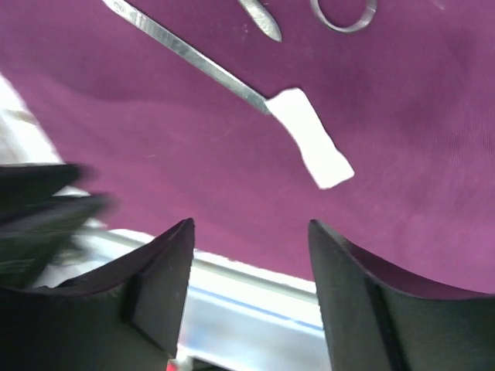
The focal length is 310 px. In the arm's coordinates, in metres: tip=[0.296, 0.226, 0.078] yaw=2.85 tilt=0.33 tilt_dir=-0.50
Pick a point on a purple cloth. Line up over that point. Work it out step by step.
Purple cloth: pixel (399, 90)
Spot straight below the gripper: (284, 147)
Gap right in the image ≈ 0.053 m
Gap up in the image ≈ 0.049 m
Image right, in the arm's axes = (cos(yaw), sin(yaw)) = (cos(2.85), sin(2.85)) = (-0.958, 0.287)
Image up, in the arm's axes = (-sin(yaw), cos(yaw)) = (-0.287, -0.958)
Move = gap right × image right + gap up × image up = 0.053 × (-0.958, 0.287) + 0.049 × (-0.287, -0.958) = (-0.065, -0.032) m
Goal = tip + move = (0.296, 0.226) + (-0.065, -0.032) = (0.231, 0.194) m
Distance to move = √((-0.065)² + (-0.032)²) = 0.072 m
Lined up already (within 0.02 m)? 0.072 ≥ 0.02, so no
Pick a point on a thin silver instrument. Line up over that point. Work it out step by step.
Thin silver instrument: pixel (205, 61)
Spot straight below the gripper: (284, 147)
Gap right in the image ≈ -0.046 m
Gap up in the image ≈ 0.050 m
Image right, in the arm's axes = (cos(yaw), sin(yaw)) = (cos(2.85), sin(2.85)) = (-0.958, 0.287)
Image up, in the arm's axes = (-sin(yaw), cos(yaw)) = (-0.287, -0.958)
Move = gap right × image right + gap up × image up = -0.046 × (-0.958, 0.287) + 0.050 × (-0.287, -0.958) = (0.030, -0.061) m
Goal = tip + move = (0.296, 0.226) + (0.030, -0.061) = (0.326, 0.165) m
Distance to move = √(0.030² + (-0.061)²) = 0.068 m
Lined up already (within 0.02 m)? 0.068 ≥ 0.02, so no
